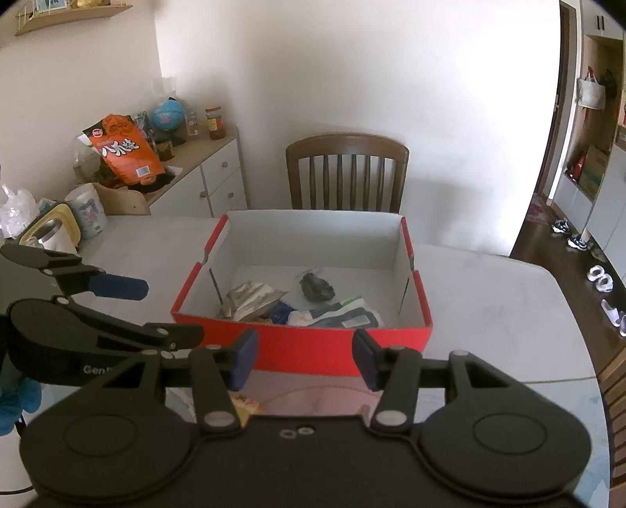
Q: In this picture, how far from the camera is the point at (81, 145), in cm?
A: About 61.3 centimetres
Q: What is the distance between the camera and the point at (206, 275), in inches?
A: About 14.8 inches
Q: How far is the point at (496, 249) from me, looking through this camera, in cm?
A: About 118.8 centimetres
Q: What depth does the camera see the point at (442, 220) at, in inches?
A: About 46.3 inches
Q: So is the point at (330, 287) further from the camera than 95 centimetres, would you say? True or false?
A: False
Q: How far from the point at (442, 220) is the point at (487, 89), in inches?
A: About 24.0 inches
